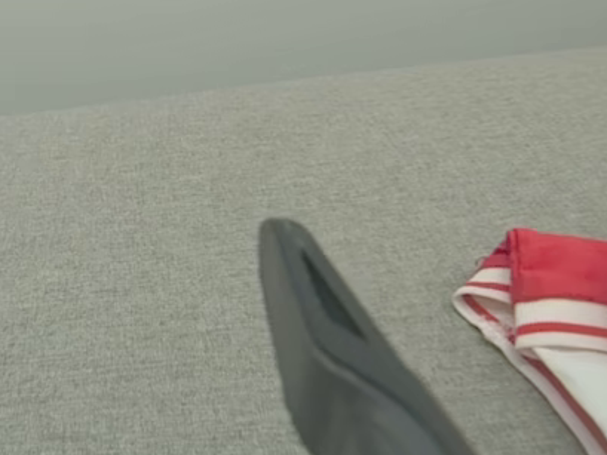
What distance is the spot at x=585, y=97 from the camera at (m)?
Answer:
In this image, the depth of the spot at x=585, y=97 is roughly 0.426 m.
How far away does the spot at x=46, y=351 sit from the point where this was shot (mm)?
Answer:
Measured from the camera, the spot at x=46, y=351 is 258 mm away.
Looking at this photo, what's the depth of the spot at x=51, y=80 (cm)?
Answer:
The spot at x=51, y=80 appears at a camera distance of 66.8 cm.
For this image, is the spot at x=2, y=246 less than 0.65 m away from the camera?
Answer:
Yes.
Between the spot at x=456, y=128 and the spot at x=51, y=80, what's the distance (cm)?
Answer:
A string stretched from the spot at x=456, y=128 to the spot at x=51, y=80 would measure 42.5 cm.
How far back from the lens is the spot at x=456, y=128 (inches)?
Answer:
From where the picture was taken, the spot at x=456, y=128 is about 15.6 in away.
